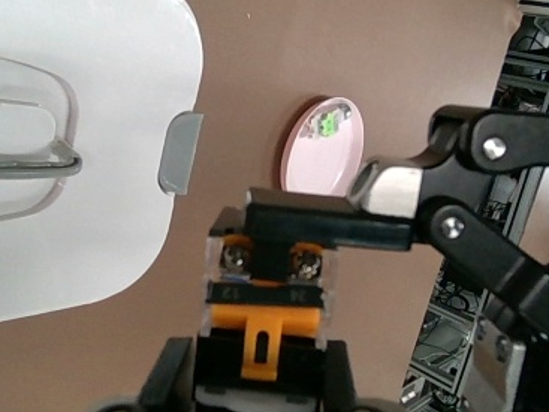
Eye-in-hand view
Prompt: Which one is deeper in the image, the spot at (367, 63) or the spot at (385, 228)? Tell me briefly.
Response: The spot at (367, 63) is further.

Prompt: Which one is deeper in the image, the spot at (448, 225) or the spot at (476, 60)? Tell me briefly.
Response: The spot at (476, 60) is further.

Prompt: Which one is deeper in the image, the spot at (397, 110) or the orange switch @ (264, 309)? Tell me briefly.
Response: The spot at (397, 110) is further.

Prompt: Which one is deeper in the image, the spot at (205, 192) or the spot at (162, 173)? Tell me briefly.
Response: The spot at (205, 192) is further.

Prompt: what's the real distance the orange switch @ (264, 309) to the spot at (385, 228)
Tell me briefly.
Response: 3.3 cm or so.

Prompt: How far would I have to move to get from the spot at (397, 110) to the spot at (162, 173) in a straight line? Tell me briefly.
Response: Estimated: 64.8 cm.

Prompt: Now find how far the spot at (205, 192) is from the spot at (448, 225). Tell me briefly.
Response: About 57.8 cm.

